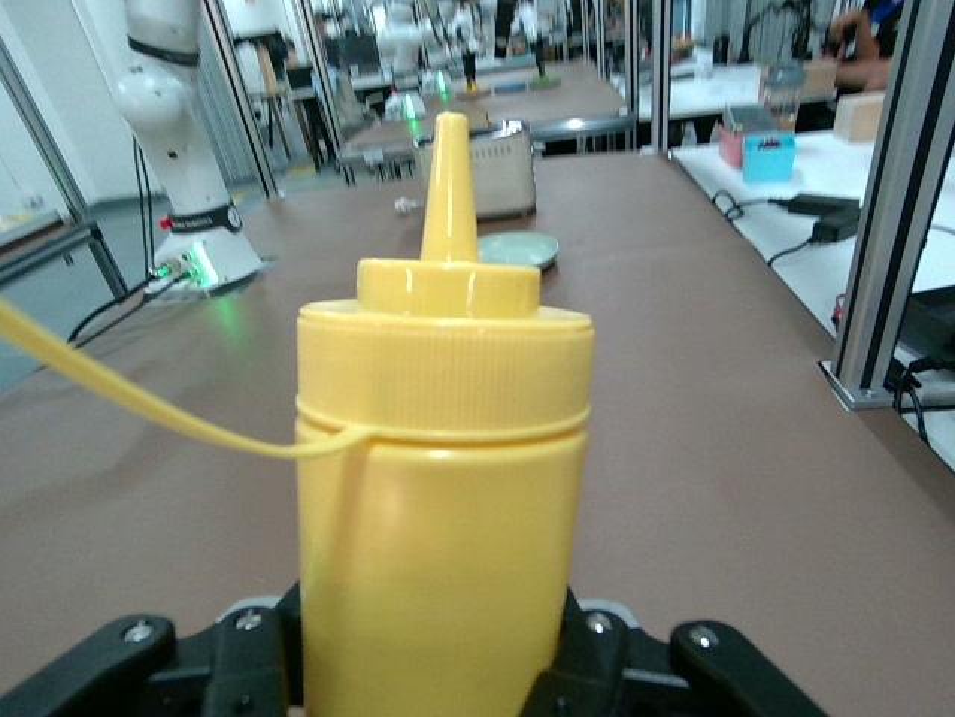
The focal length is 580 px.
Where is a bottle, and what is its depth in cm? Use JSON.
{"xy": [436, 526], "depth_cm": 9.4}
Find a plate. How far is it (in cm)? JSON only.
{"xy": [505, 247], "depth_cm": 106.9}
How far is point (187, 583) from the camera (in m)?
0.505
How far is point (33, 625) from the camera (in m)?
0.488
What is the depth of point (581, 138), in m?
2.173
